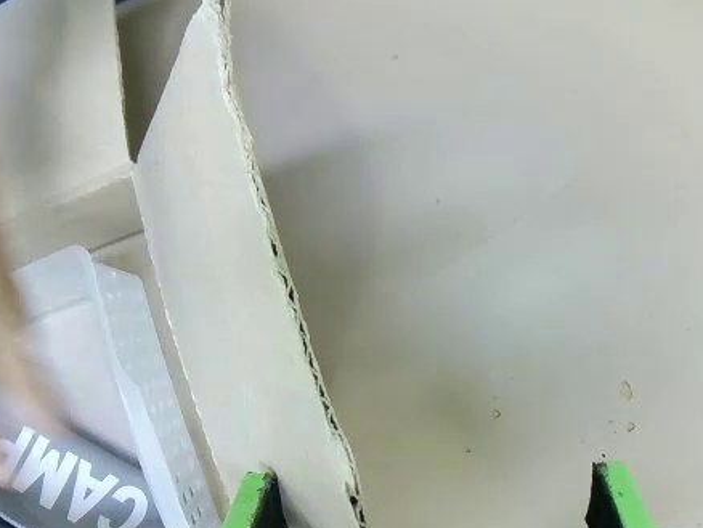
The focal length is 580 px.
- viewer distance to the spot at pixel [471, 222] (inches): 12
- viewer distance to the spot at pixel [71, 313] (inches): 13
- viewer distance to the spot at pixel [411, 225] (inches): 12
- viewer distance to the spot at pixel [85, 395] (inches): 13
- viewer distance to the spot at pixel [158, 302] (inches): 13
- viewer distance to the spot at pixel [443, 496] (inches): 12
